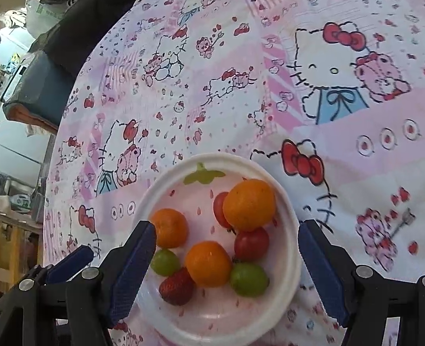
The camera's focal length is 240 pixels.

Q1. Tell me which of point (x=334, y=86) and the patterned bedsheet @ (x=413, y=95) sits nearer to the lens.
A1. patterned bedsheet @ (x=413, y=95)

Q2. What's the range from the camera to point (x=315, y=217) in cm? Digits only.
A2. 18.4

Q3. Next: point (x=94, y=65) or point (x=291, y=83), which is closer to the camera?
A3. point (x=291, y=83)

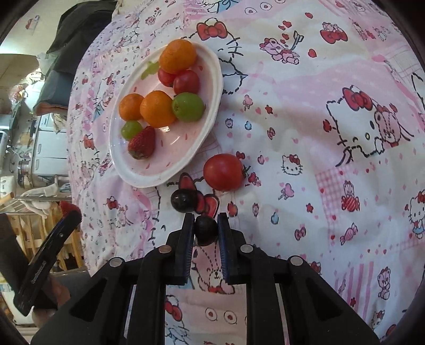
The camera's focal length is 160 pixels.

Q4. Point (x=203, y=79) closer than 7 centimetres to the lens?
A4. no

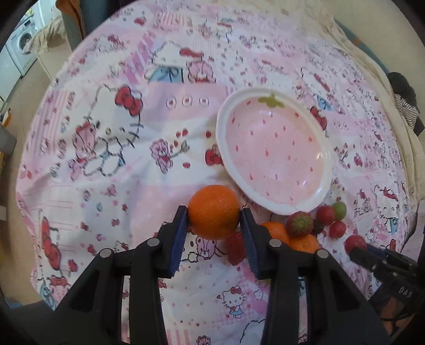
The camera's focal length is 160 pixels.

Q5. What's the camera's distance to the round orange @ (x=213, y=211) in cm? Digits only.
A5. 10.5

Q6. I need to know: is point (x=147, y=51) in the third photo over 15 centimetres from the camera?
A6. yes

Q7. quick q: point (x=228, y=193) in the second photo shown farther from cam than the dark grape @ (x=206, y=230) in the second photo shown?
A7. yes

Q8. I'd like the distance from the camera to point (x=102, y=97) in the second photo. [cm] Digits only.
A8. 26.6

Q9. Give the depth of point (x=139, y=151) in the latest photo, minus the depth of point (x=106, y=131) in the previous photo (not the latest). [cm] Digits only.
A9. -9.2

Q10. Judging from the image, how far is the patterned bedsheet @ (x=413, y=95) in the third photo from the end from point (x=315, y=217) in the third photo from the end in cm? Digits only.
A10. 14.0

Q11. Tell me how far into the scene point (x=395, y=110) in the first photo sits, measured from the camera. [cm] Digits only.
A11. 15.7

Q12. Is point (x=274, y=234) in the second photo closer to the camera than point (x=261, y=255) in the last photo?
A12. no

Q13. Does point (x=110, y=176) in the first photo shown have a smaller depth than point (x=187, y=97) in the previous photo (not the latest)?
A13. no

